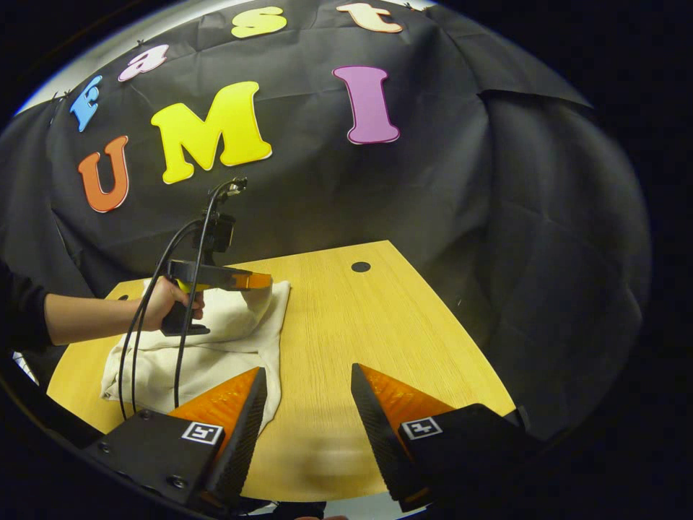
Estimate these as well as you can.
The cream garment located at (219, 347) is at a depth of 376 mm.
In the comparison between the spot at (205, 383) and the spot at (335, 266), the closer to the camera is the spot at (205, 383).
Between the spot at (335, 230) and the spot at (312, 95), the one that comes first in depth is the spot at (312, 95).
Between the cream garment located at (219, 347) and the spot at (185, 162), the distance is 582 mm.
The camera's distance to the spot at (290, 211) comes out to 666 mm.
